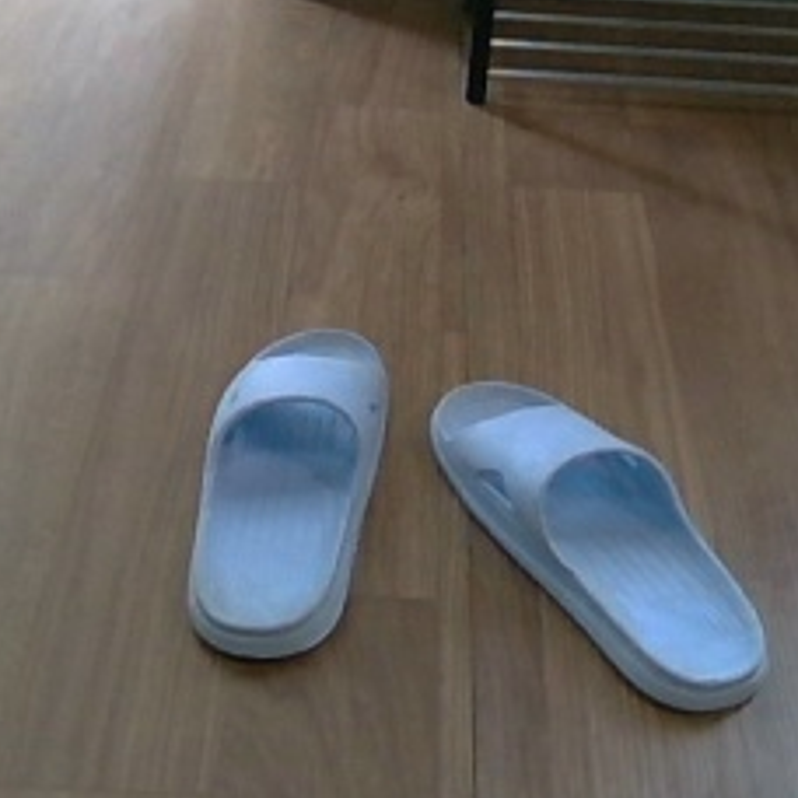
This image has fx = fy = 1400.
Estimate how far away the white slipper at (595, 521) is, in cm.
76.5
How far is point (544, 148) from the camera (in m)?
1.103
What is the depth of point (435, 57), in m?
1.239
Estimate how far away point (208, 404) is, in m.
0.844
